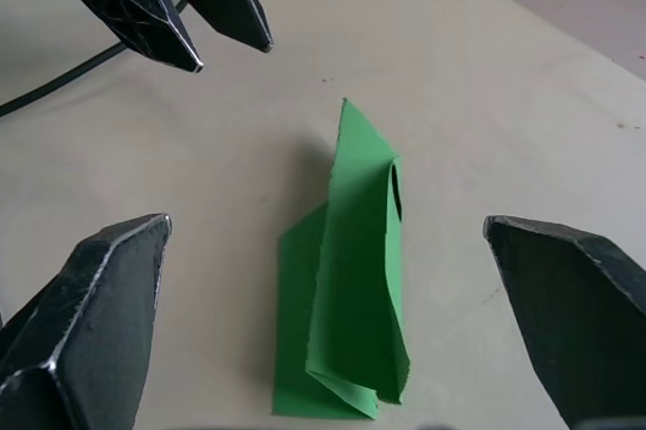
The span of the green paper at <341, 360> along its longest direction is 13.4 centimeters.
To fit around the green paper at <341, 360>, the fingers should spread 5.1 centimeters.
